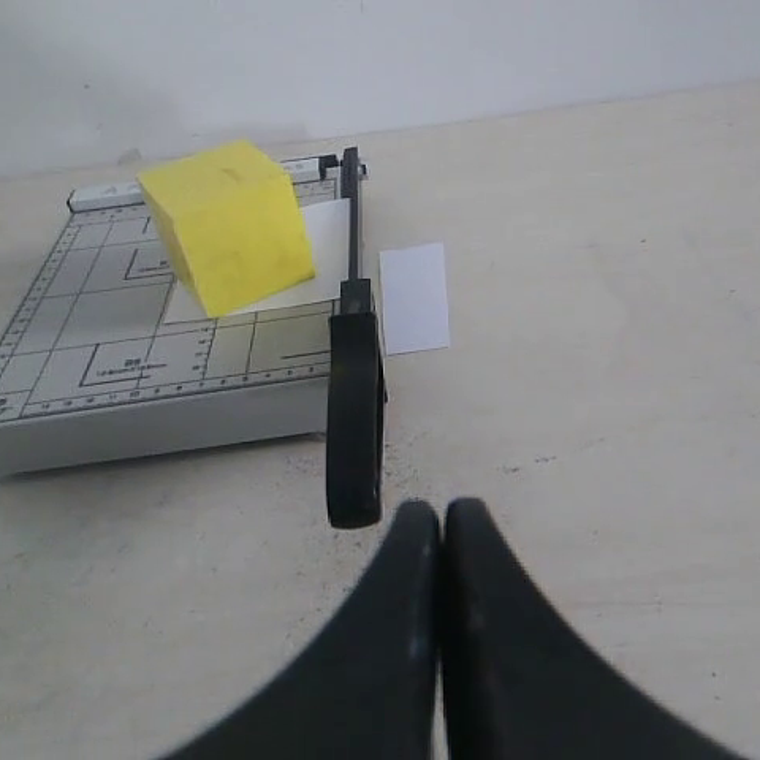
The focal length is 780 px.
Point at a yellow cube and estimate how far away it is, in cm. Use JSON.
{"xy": [228, 217], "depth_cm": 37.3}
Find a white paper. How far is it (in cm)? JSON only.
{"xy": [414, 288], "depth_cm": 46.4}
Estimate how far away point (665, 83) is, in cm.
64.0
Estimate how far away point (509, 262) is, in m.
0.476
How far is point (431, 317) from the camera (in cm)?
44.0
